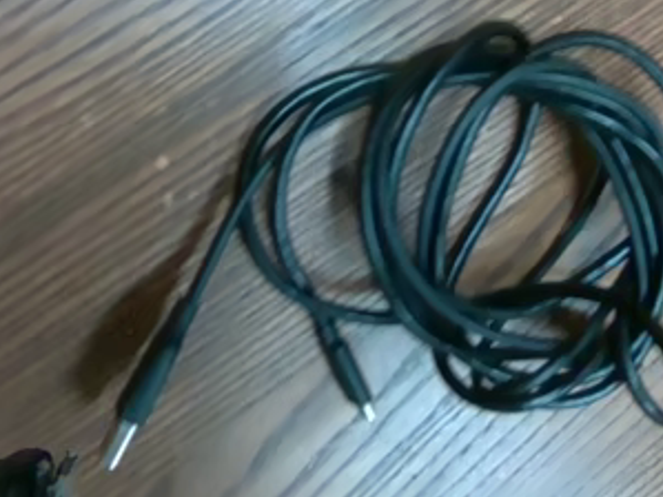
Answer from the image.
How far is the spot at pixel (610, 300) from where the picture was taken? Answer in m. Number only.

0.186

Find the distance between the spot at pixel (482, 7) and the spot at pixel (167, 231). Answer in m. Number only.

0.117

Not the pixel distance, the real one: how far is the spot at pixel (610, 300) from the spot at pixel (650, 225)? Answer in m. Number only.

0.034

Please compare the spot at pixel (559, 200) and the spot at pixel (641, 393) and say which is nearer to the camera.

spot at pixel (641, 393)

How much is the distance from the spot at pixel (207, 114) to the spot at pixel (559, 200)? Answer in m. Number only.

0.118

Give the depth of the spot at pixel (482, 7) relative to the camera. Answer in m. Number only.

0.217

distance camera the spot at pixel (650, 225)
Answer in m. Number only.

0.204

Compute the depth of the spot at pixel (167, 231) in camera coordinates. Answer in m. Number only.

0.220

